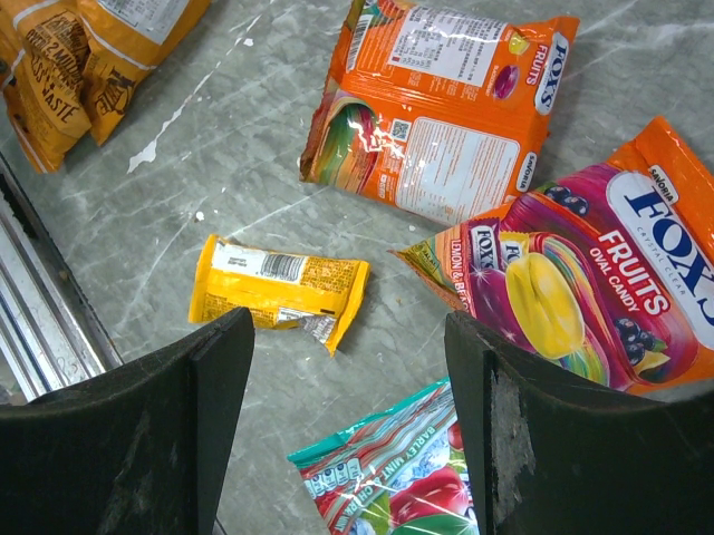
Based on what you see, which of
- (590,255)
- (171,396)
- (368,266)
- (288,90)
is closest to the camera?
(171,396)

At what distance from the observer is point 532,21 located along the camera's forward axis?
27.3 centimetres

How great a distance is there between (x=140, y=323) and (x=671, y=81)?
1.335 feet

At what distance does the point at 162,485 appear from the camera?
0.08m

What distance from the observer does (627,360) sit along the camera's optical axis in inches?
8.00

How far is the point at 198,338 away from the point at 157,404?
0.03 metres

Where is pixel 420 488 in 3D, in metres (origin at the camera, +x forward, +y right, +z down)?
(0.240, 0.030, 0.123)

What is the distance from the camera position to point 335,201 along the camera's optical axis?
31.0 cm

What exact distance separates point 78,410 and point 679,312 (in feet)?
0.78

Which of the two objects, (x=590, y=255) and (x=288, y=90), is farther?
(x=288, y=90)

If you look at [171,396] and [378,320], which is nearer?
[171,396]

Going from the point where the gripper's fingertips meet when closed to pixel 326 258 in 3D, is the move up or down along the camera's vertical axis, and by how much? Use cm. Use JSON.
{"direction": "up", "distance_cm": 2.1}

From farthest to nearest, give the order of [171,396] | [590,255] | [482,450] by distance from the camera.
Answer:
[590,255], [482,450], [171,396]

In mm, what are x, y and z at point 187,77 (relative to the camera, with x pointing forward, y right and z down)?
(362, -147, -155)

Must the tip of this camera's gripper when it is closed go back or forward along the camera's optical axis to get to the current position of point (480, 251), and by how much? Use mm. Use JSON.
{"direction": "forward", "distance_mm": 77}

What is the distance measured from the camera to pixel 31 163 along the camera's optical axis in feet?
1.27

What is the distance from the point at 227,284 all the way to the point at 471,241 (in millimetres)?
175

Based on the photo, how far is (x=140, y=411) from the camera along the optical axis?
0.230 ft

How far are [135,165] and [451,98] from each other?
276mm

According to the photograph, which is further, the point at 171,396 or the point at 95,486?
the point at 171,396

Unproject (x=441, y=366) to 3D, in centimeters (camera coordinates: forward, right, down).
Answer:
(27.8, 4.8, 6.4)

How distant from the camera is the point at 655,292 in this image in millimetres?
207

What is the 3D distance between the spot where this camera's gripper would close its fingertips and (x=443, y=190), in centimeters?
13.4

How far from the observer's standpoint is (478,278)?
0.721ft

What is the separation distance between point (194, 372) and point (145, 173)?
330 mm

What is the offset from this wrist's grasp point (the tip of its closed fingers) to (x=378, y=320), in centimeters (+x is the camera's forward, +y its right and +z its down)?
(14.4, 1.2, 2.1)

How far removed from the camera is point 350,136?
27.8 cm
